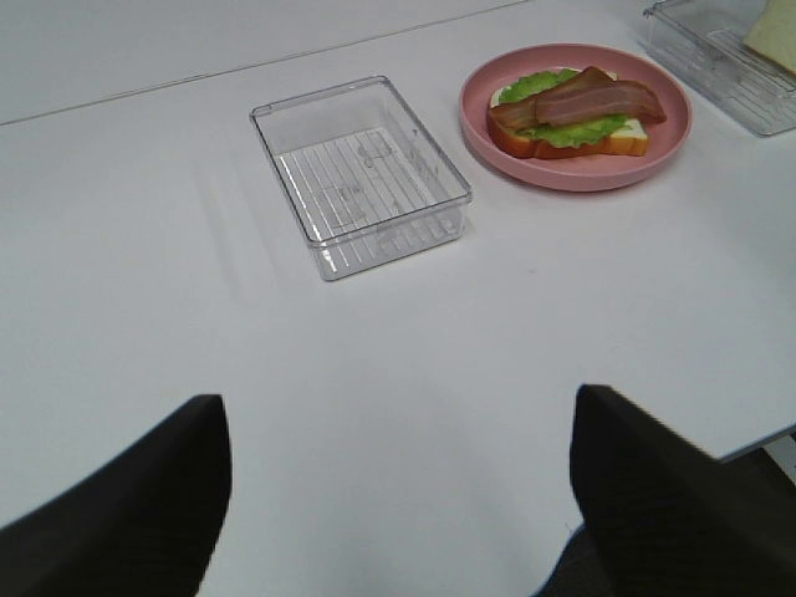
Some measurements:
Input: How far should I advance the hand so its fingertips are level with the plate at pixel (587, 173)? [millimeters] Leave out the unit.
Output: 407
Input: Please report the left/right offset of the plate from the gripper. [millimeters]
Output: 166 to the right
